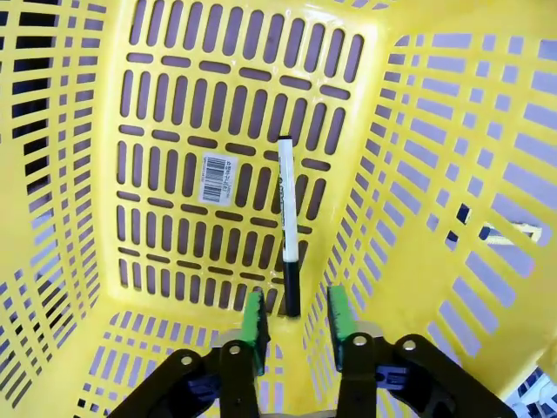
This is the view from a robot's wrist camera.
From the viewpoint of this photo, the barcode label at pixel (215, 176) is 22.8 centimeters away.
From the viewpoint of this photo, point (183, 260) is 25.9 centimeters away.
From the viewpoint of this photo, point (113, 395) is 19.7 centimeters away.
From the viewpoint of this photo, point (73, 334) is 20.6 centimeters away.
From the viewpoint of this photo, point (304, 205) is 24.0 centimeters away.
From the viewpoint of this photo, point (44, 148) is 14.7 centimeters away.
